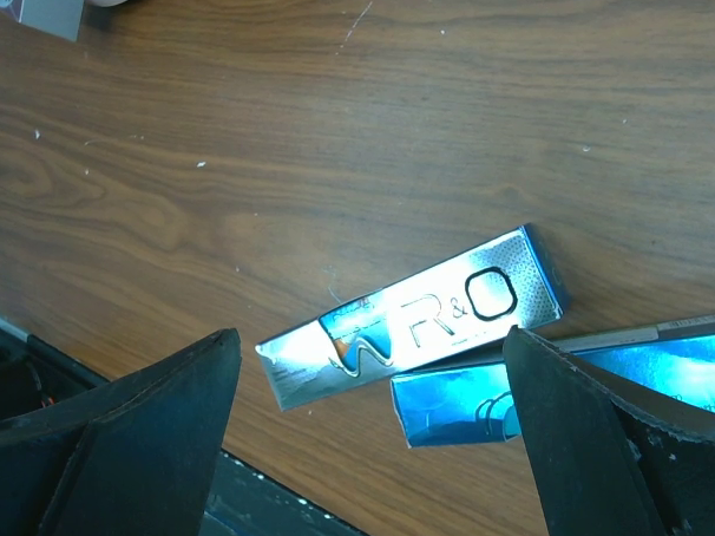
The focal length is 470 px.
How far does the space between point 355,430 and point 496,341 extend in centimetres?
13.7

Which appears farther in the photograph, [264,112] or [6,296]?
[6,296]

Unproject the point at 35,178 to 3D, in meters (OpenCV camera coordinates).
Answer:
(-0.330, -0.091, 0.487)

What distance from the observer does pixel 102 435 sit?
0.254 ft

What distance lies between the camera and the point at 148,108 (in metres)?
0.39

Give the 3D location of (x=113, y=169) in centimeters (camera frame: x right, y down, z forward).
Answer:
(-21.8, -8.8, 42.4)

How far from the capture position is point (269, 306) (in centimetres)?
35.0

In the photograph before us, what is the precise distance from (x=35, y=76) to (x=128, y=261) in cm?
21.6

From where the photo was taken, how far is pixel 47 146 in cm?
47.1

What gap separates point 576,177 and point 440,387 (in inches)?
5.14

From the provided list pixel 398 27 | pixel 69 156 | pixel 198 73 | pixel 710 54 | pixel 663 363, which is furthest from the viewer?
pixel 69 156

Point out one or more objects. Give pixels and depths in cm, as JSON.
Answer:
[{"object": "blue carton", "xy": [666, 365], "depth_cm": 18.5}, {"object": "silver carton", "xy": [413, 326], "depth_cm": 25.0}]

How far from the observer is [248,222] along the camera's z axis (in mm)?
352

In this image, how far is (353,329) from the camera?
270 millimetres

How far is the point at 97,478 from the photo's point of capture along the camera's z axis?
76 millimetres

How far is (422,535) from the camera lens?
30.4cm

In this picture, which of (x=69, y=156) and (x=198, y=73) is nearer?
(x=198, y=73)

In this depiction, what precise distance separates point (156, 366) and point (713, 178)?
24.5cm
